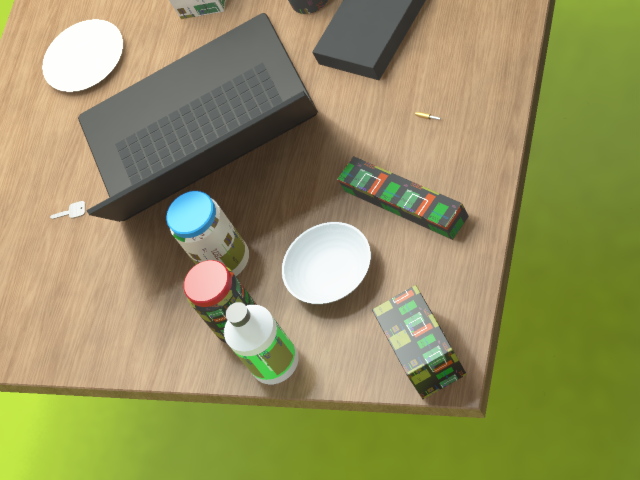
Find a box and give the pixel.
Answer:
[419,342]

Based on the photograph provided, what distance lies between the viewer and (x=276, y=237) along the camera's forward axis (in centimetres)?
242.3

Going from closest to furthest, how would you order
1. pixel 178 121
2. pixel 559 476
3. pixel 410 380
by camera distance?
pixel 410 380, pixel 178 121, pixel 559 476

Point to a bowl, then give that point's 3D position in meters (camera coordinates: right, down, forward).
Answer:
[326,263], at (0.009, 0.033, 2.366)

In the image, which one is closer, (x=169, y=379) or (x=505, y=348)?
(x=169, y=379)

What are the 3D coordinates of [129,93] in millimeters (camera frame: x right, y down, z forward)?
(-302, -232, 2647)

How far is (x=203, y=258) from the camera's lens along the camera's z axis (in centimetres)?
235.4

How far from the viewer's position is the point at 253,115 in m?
2.54

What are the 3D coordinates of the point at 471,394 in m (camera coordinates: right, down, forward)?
(0.198, 0.202, 2.190)

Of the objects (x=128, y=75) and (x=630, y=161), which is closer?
(x=128, y=75)

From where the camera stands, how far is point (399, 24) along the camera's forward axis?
2511 millimetres

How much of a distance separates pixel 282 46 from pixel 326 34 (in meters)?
0.08

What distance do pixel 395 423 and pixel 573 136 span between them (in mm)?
662

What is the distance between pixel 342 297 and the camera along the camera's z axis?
2296mm

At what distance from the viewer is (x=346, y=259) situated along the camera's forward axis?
92.86 inches

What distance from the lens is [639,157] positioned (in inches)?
123.32

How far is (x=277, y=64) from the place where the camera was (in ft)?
8.45

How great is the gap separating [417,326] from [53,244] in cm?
66.1

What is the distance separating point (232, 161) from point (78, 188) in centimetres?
25.8
